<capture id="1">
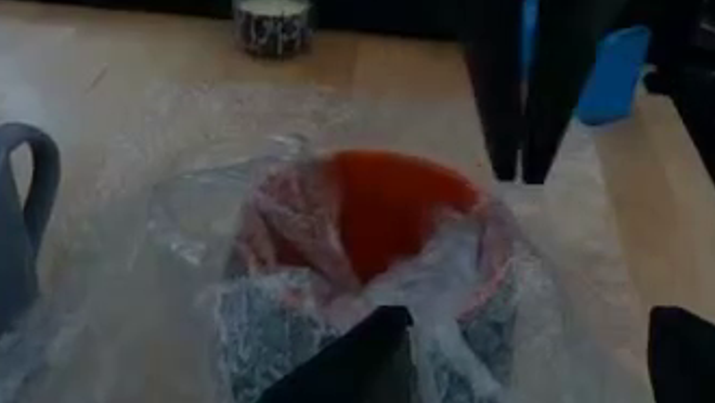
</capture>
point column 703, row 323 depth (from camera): 0.09 meters
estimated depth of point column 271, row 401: 0.07 meters
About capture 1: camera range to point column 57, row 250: 0.37 meters
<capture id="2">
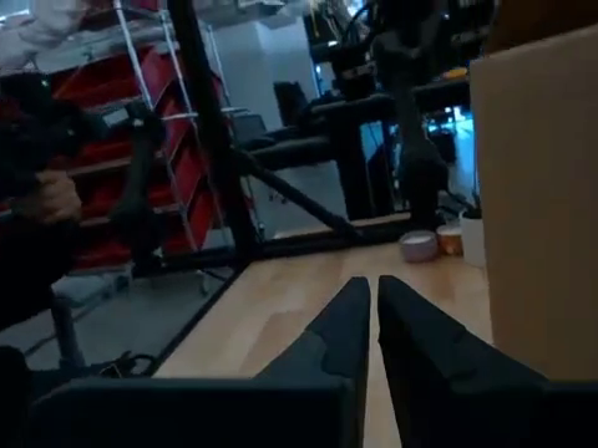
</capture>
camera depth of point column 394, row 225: 0.79 meters
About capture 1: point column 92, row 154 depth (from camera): 0.44 meters
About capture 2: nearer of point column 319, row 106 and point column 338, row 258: point column 338, row 258
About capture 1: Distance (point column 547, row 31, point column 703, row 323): 0.10 meters
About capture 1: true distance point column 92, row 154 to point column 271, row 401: 0.40 meters
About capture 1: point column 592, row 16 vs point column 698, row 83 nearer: point column 592, row 16
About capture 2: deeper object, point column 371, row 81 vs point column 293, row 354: point column 371, row 81
